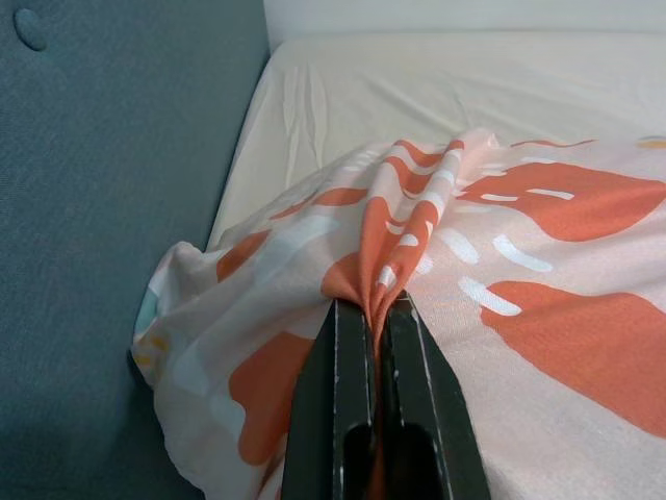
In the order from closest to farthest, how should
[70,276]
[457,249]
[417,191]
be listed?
[457,249] → [417,191] → [70,276]

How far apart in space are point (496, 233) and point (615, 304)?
1.49 inches

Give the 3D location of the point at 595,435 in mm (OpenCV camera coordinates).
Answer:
(55, 39, 89)

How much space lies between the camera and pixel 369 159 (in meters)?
0.185

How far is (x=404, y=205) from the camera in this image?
0.147 metres

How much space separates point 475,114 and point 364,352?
0.710 meters

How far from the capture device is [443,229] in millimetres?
136

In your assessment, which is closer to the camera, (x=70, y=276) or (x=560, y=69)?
(x=70, y=276)

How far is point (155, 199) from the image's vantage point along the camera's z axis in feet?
1.234

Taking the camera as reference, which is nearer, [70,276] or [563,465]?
[563,465]

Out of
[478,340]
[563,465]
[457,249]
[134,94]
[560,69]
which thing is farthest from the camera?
[560,69]

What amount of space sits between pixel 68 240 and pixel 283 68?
625mm

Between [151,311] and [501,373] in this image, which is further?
[151,311]

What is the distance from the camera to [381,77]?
787 mm

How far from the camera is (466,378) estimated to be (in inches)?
3.79

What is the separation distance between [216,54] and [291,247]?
1.459 feet

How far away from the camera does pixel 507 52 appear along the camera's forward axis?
0.837 metres

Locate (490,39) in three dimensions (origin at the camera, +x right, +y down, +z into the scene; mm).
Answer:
(323, -434, 869)

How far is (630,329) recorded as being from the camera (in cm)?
11.1

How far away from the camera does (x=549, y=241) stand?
0.454 ft

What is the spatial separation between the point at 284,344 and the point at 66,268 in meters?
0.219

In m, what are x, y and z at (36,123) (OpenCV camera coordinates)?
(-0.169, -0.073, 0.245)

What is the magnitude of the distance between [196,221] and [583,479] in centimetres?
44.3
